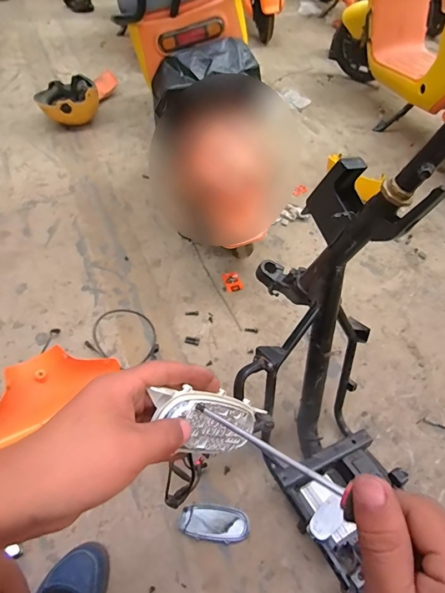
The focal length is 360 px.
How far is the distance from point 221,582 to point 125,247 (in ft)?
2.960

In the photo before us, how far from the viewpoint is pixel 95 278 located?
1.058 metres

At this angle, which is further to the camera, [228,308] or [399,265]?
[399,265]

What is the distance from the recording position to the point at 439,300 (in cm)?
112.2

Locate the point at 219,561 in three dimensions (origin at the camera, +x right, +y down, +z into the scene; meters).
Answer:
(-0.006, 0.486, 0.650)

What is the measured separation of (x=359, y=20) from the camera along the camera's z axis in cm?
194.9

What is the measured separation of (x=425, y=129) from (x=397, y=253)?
0.877 metres

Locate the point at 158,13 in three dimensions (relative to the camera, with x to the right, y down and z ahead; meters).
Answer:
(-0.140, -0.623, 0.781)

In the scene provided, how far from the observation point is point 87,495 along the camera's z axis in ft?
0.659

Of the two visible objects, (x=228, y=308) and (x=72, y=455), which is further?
(x=228, y=308)

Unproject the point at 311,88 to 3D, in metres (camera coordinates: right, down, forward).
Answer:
(0.536, -1.251, 2.139)

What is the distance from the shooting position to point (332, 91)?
2.155m

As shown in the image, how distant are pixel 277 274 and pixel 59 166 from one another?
3.783 ft

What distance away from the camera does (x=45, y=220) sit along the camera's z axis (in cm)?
120.4

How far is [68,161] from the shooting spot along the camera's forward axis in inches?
57.50

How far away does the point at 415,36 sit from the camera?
1819mm

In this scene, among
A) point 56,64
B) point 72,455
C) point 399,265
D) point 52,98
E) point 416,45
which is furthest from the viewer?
point 56,64

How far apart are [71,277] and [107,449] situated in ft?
3.075

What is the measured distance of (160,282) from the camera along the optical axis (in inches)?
42.30

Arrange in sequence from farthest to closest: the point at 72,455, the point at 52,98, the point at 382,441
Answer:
the point at 52,98 → the point at 382,441 → the point at 72,455

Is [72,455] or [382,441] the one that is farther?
[382,441]

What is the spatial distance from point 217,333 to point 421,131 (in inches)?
60.71

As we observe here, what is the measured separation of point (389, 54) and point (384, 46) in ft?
0.255
